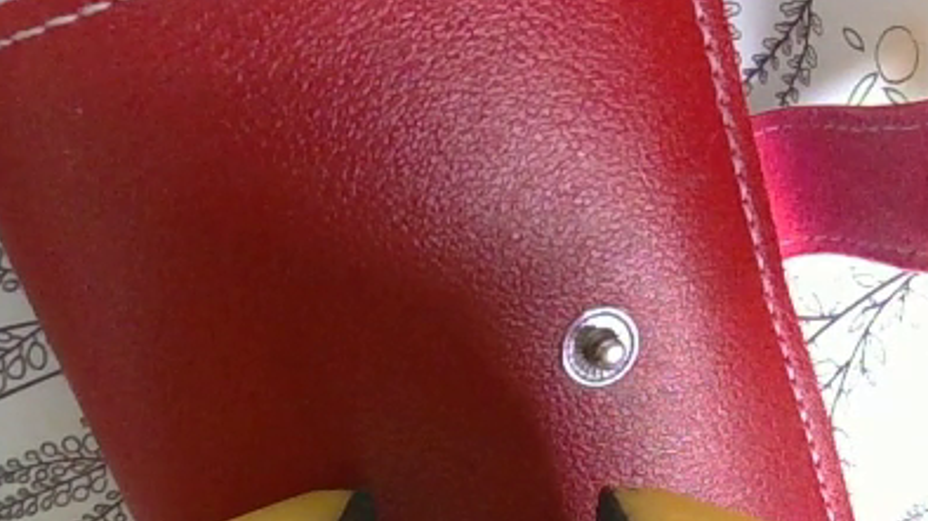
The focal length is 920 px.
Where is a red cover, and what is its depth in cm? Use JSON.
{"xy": [314, 161], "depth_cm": 8.4}
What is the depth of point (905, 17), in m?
0.141
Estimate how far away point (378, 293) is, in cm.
8.7
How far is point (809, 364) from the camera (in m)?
0.103
